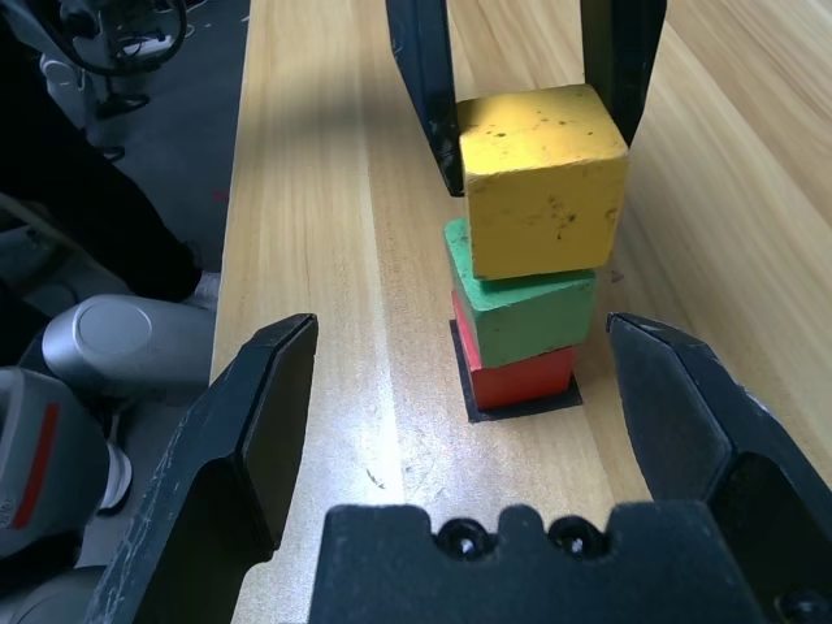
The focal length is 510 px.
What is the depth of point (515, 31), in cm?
37.9
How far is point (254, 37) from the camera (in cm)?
44.1
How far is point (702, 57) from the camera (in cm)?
32.4
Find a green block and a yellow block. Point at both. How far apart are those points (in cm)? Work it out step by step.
Green block: at (521, 317), depth ≈ 16.8 cm
Yellow block: at (544, 152), depth ≈ 12.9 cm
Offset in the image plane ≈ 4.2 cm
Depth offset = 16.8 - 12.9 = 3.9 cm
Total distance = sqrt(offset in the image plane^2 + depth offset^2) = sqrt(4.2^2 + 3.9^2) = 5.7 cm
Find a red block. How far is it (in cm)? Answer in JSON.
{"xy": [541, 376], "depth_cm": 20.2}
